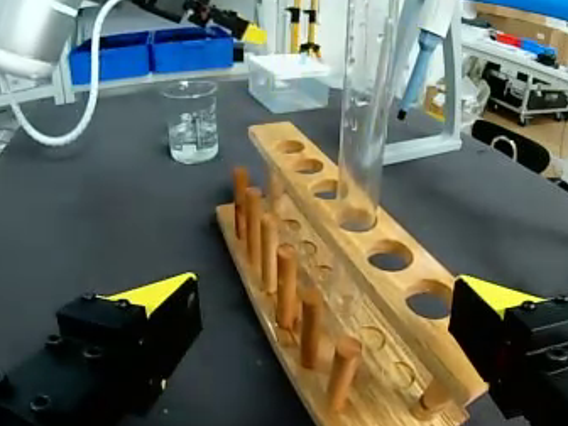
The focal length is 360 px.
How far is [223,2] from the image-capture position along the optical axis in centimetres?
195.6

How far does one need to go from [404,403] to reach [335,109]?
0.480 meters

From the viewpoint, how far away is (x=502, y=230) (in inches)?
11.74

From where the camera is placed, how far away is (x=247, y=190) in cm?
22.5

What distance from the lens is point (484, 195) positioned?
13.80 inches

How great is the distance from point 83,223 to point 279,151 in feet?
0.673

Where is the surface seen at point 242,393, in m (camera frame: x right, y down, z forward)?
(-0.026, 0.104, 0.186)

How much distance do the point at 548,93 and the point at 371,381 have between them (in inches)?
141.79

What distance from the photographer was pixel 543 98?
2.559 metres

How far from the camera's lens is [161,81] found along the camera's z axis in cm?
173.4

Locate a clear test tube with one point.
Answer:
(365, 83)

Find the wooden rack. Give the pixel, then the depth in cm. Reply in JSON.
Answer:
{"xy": [338, 318], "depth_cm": 20.8}

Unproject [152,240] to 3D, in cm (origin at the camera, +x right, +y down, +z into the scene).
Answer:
(-11.2, 2.6, 29.2)

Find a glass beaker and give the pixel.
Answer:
(191, 122)

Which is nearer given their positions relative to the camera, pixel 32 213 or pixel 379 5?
pixel 379 5

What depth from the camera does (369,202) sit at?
0.544 feet

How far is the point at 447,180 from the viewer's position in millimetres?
377

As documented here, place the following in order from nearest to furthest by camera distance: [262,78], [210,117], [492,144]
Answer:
[210,117]
[262,78]
[492,144]

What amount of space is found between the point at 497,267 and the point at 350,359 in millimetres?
198

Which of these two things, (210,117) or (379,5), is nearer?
(379,5)
